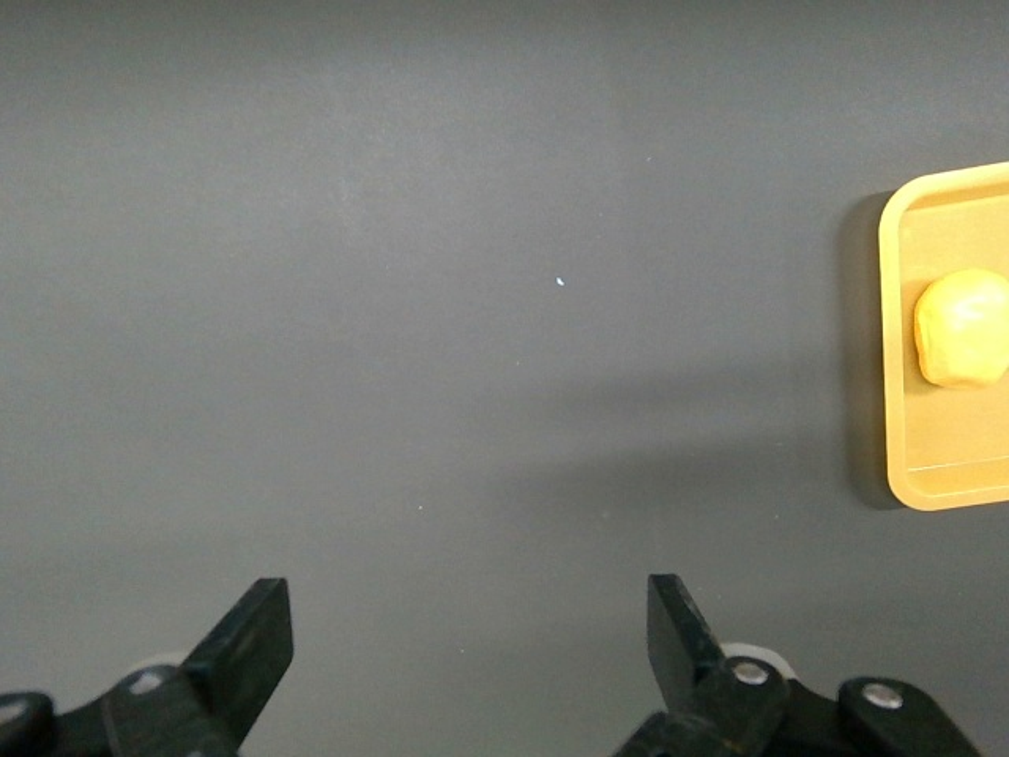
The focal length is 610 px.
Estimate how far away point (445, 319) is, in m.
0.494
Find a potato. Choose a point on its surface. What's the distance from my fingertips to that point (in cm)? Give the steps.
Where the fingertips would meet: pixel (471, 616), depth ≈ 16.4 cm
Potato: pixel (962, 327), depth ≈ 44.5 cm
Forward = object depth − fingertip depth = 44.5 − 16.4 = 28.1 cm
Right of the fingertips ≈ 34.4 cm
Down from the fingertips ≈ -10.5 cm
Straight-line distance = √(forward² + right² + down²) = √(28.1² + 34.4² + (-10.5)²) = 45.6 cm
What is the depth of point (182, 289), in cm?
49.3
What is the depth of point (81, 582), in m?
0.546
